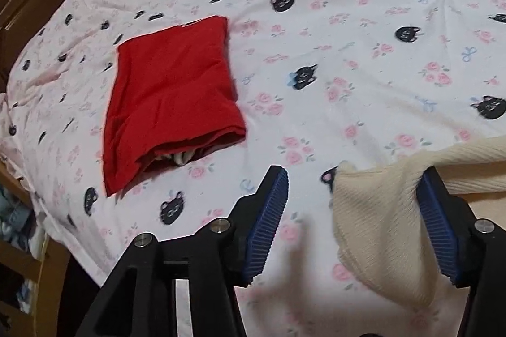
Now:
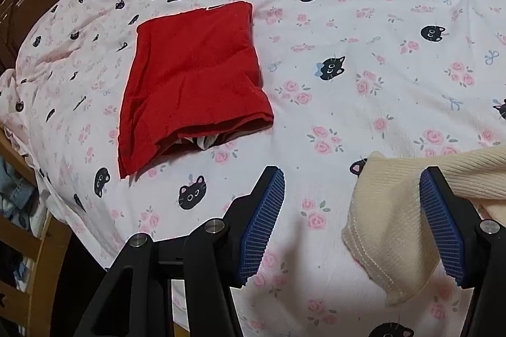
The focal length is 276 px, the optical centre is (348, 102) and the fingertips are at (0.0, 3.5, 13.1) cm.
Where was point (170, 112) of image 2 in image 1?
[148, 130]
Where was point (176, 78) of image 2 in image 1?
[154, 97]
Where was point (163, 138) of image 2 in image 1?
[142, 156]
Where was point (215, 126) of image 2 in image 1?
[190, 142]
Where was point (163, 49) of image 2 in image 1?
[142, 68]
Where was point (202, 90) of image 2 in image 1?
[177, 107]
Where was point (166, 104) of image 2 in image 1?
[144, 123]
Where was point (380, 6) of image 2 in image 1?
[354, 10]
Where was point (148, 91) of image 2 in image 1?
[128, 110]
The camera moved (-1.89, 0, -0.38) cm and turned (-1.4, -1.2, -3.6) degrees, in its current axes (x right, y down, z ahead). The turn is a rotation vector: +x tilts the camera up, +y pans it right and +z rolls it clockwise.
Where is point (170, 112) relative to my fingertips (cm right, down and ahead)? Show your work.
Match in image 1: (148, 130)
Lens distortion: too large to triangulate
Estimated depth ≈ 20.0 cm
Right of the camera ≈ -15.3 cm
Down from the camera ≈ 0.8 cm
Offset = (right, down, depth) − fingertips = (-15.3, 0.8, 20.0) − (0.0, 3.5, 13.1) = (-15.3, -2.7, 6.9) cm
Between the fingers? no
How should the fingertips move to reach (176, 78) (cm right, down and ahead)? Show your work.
Match in image 1: (154, 97)
Lens distortion: too large to triangulate
Estimated depth ≈ 23.4 cm
Right of the camera ≈ -17.0 cm
Down from the camera ≈ -2.4 cm
Offset = (right, down, depth) − fingertips = (-17.0, -2.4, 23.4) − (0.0, 3.5, 13.1) = (-17.0, -5.9, 10.3) cm
Between the fingers? no
